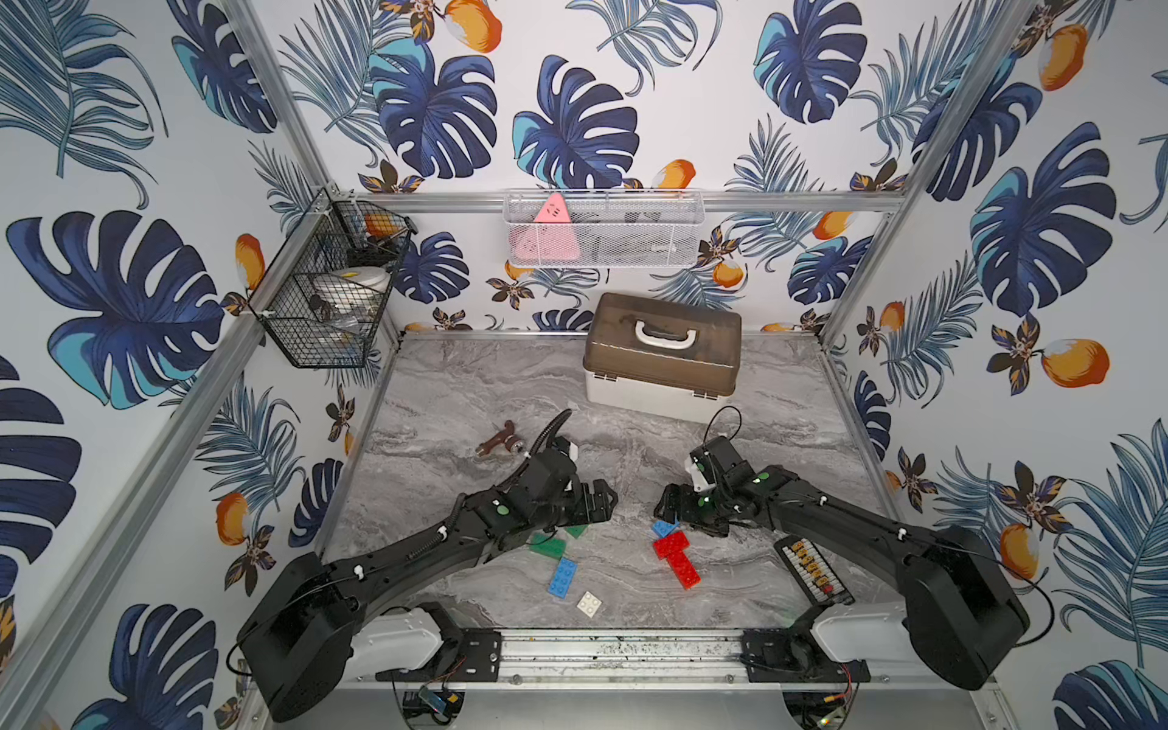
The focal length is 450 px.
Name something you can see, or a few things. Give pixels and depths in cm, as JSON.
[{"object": "white bowl in basket", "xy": [377, 277], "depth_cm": 85.1}, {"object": "pink triangle card", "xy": [546, 238], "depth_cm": 88.3}, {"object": "white square lego brick", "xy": [589, 604], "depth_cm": 80.1}, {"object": "brown lid storage box", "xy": [656, 356], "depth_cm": 91.5}, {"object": "black abacus tray", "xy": [802, 555], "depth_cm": 85.0}, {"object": "black wire basket", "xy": [323, 303], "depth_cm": 83.6}]
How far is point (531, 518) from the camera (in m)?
0.63
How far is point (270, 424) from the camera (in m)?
0.79
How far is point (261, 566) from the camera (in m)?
0.77
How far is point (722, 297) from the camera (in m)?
1.18
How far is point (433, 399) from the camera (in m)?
1.11
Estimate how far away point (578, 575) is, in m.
0.85
